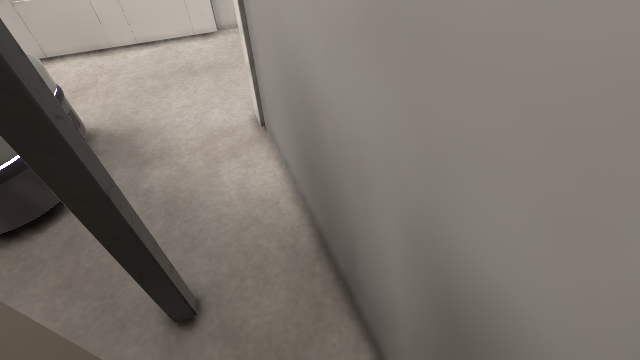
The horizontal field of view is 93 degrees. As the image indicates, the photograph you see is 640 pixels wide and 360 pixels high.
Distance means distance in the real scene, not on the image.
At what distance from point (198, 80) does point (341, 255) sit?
1015 mm

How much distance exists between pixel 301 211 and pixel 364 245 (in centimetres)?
32.7

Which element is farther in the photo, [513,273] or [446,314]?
[446,314]

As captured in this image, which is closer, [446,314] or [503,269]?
[503,269]

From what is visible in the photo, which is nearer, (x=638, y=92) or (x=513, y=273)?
(x=638, y=92)

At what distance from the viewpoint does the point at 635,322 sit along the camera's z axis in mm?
129

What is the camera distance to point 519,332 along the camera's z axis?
19.3 centimetres

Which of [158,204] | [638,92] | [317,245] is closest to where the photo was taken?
[638,92]

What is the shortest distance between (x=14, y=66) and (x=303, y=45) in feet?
0.984

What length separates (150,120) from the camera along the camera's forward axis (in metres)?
1.029

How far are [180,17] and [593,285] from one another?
1.795m

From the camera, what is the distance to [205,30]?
1577 mm

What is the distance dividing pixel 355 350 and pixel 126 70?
4.657ft

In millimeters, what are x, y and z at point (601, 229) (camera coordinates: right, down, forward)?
(121, 21, 131)

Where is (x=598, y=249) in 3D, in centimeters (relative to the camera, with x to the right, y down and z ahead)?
(12.3, 3.1, 13.4)

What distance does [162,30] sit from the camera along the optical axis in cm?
150.5

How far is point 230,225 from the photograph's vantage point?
70.5 centimetres

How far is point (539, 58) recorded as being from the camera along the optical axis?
13.5 centimetres

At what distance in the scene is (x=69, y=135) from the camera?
29.1 cm

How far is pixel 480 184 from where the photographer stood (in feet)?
0.618

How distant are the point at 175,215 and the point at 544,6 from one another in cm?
76.3

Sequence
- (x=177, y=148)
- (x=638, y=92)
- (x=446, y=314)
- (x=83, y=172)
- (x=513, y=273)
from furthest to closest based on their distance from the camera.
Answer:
(x=177, y=148)
(x=83, y=172)
(x=446, y=314)
(x=513, y=273)
(x=638, y=92)

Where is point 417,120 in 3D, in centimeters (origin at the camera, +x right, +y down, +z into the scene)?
(7.3, -4.5, 22.9)
